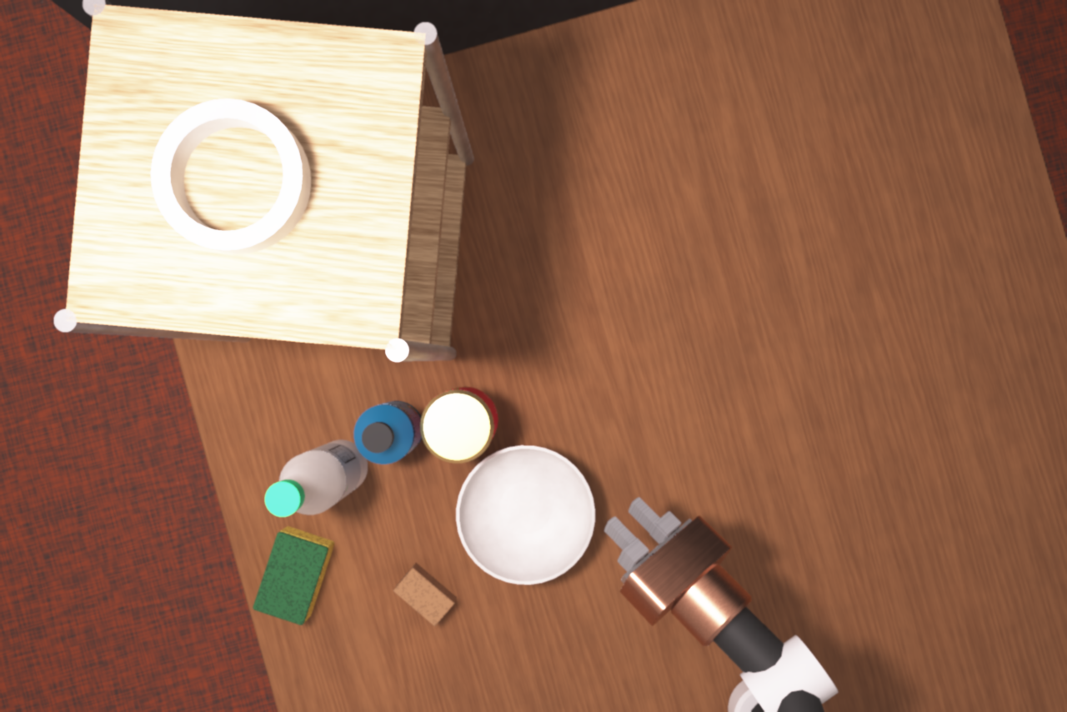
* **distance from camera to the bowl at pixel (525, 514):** 0.983 m
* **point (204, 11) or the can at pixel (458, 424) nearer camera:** the can at pixel (458, 424)
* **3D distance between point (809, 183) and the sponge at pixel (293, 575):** 0.717 m
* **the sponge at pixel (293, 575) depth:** 0.950 m
